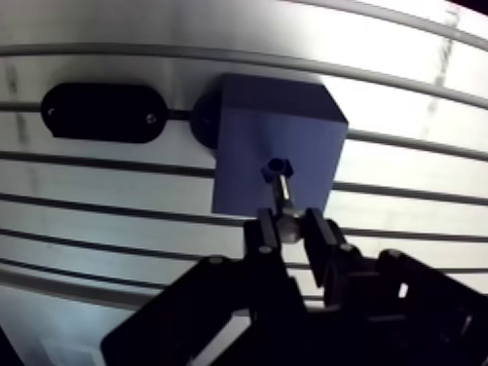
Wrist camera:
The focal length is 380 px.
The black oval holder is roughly 44 millimeters across.
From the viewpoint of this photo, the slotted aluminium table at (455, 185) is 306 millimeters away.
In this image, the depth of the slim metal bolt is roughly 189 millimeters.
